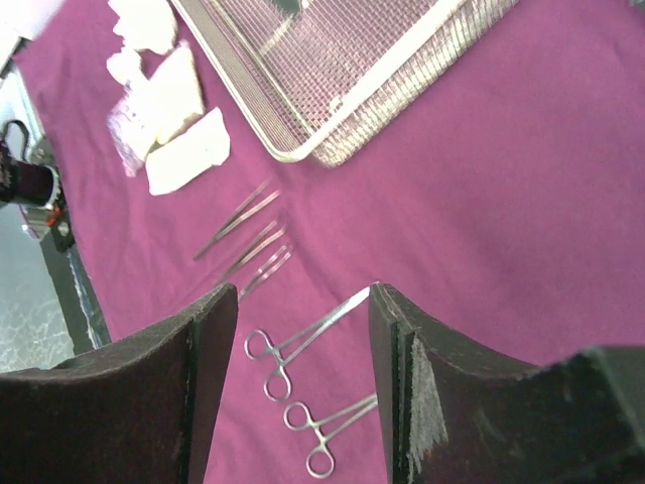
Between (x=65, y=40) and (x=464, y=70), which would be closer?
(x=464, y=70)

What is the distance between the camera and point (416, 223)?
1.066ft

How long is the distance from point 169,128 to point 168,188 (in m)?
0.07

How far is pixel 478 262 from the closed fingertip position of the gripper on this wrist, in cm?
19.6

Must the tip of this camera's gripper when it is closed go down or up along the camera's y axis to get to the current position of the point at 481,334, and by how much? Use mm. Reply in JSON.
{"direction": "down", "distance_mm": 49}

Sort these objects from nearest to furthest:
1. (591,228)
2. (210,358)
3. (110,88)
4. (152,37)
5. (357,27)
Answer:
(210,358)
(591,228)
(357,27)
(152,37)
(110,88)

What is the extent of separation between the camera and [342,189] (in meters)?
0.36

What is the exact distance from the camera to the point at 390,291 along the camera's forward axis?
0.13 m

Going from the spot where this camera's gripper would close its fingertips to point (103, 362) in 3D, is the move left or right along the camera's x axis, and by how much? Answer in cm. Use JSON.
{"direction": "left", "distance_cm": 3.3}

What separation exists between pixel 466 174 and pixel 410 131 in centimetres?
6.1

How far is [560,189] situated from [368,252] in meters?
0.15

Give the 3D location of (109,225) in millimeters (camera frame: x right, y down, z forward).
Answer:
(-284, -27, 523)

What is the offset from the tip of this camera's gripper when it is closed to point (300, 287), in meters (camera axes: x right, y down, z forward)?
(-0.013, 0.023, 0.224)

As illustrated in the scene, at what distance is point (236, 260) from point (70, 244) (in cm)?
31.9

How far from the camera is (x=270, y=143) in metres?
0.32

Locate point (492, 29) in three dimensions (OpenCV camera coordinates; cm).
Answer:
(13.2, -16.9, 30.7)

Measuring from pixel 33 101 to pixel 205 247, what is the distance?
48.3cm

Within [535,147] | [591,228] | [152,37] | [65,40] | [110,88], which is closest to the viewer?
[591,228]

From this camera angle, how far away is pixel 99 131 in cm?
55.2

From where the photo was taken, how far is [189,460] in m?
0.09

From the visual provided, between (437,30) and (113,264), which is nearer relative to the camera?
(437,30)

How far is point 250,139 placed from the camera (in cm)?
41.6

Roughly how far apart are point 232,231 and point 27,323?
0.44 meters

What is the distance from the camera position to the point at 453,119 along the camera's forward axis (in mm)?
318

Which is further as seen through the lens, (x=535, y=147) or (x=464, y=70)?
(x=464, y=70)

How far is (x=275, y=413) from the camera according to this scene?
37.6 cm

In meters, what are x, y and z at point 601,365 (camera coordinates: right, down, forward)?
(0.025, 0.011, 0.035)
